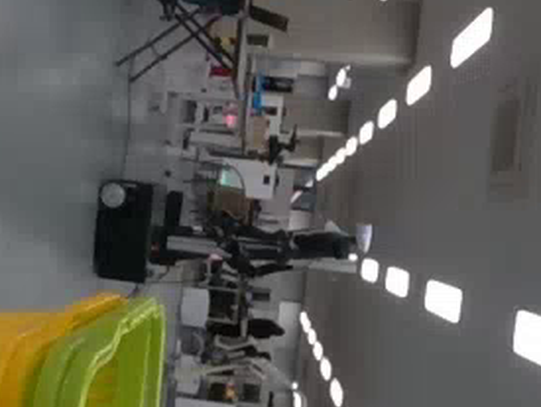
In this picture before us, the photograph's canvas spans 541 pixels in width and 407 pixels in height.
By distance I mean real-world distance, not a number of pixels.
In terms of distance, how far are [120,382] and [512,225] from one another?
16.782 feet

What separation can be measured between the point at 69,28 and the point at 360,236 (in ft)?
7.043

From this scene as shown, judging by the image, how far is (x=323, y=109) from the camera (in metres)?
8.158

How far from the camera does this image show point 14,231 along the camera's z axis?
2998 mm

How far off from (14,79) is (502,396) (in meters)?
3.765

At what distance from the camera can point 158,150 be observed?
645.3cm

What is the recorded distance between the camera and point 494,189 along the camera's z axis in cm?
573.1

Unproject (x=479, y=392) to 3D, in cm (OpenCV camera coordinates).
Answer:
(142.9, 131.2, 556.8)

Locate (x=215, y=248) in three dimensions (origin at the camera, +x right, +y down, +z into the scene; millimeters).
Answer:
(-336, 270, 4622)

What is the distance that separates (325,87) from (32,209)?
5.336 meters

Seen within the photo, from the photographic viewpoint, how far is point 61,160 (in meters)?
3.595

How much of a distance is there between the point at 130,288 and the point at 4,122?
3.169 m

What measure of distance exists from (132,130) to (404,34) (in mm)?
3495

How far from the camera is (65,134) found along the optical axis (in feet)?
11.789

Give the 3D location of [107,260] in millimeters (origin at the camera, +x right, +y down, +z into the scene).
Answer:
(-953, 332, 4433)

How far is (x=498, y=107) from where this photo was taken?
5.735m

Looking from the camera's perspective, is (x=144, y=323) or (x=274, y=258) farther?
(x=274, y=258)

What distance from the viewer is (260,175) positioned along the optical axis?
7520 mm

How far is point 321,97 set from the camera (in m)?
8.168
